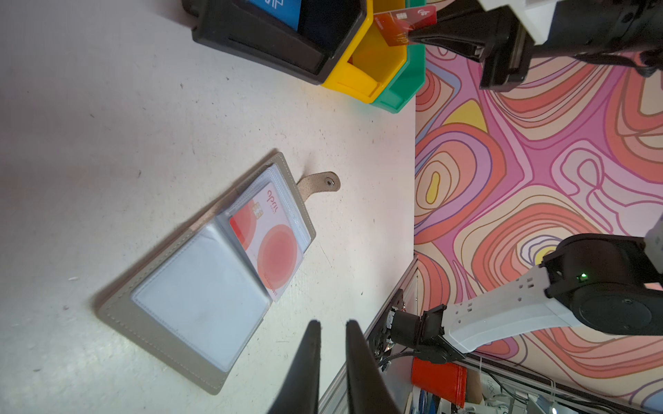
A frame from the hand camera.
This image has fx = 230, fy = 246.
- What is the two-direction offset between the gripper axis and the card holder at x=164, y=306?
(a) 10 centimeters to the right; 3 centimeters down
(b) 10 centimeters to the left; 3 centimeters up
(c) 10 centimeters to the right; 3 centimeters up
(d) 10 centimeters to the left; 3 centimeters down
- (d) 10 centimeters to the left; 3 centimeters down
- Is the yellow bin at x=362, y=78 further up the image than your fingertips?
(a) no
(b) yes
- (b) yes
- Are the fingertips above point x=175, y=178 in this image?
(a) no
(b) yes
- (a) no
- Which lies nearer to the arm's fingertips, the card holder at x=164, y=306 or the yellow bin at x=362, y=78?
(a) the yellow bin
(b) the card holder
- (b) the card holder
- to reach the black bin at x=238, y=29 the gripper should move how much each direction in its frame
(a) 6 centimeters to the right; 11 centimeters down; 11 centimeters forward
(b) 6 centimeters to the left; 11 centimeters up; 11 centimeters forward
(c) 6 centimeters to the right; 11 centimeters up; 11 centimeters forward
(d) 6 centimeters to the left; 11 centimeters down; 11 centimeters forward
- (b) 6 centimeters to the left; 11 centimeters up; 11 centimeters forward
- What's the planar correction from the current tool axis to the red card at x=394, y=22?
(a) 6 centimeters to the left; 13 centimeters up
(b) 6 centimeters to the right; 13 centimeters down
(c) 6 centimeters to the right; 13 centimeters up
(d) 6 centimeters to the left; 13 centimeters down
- (c) 6 centimeters to the right; 13 centimeters up
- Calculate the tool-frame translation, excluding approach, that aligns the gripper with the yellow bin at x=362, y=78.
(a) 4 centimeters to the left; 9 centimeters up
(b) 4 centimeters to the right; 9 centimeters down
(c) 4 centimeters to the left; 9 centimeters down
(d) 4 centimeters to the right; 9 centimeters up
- (d) 4 centimeters to the right; 9 centimeters up
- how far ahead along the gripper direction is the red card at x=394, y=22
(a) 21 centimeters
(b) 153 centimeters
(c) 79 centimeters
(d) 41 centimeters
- (a) 21 centimeters
